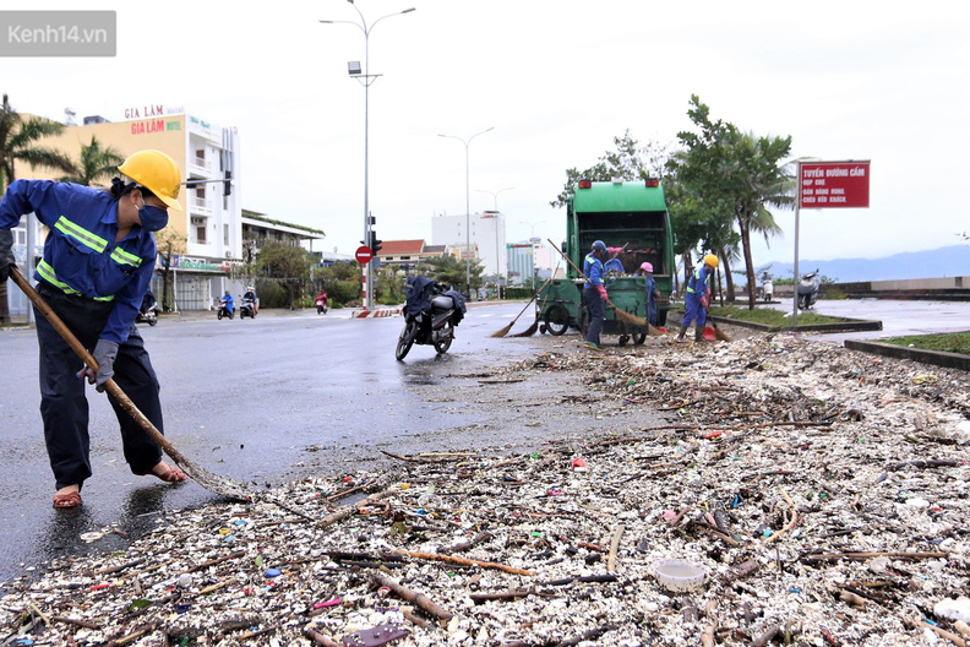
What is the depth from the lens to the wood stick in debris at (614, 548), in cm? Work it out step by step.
Opposite edges: (620, 523), (609, 572)
Actual size across the view ≈ 18.8 cm
Apparent size = √((620 - 609)² + (572 - 523)²) = 50 px
Focal length ≈ 860 px
Depth = focal length · actual size / apparent size = 860 · 18.8 / 50 = 323.4 cm
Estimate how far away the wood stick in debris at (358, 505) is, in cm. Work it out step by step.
Opposite edges: (315, 527), (394, 489)
Actual size across the view ≈ 38.1 cm
Apparent size = √((394 - 315)² + (527 - 489)²) = 88 px
Depth = focal length · actual size / apparent size = 860 · 38.1 / 88 = 372.3 cm
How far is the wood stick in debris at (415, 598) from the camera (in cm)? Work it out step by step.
Opposite edges: (369, 573), (451, 618)
Actual size across the view ≈ 30.3 cm
Apparent size = √((451 - 369)² + (618 - 573)²) = 94 px
Depth = focal length · actual size / apparent size = 860 · 30.3 / 94 = 277.2 cm
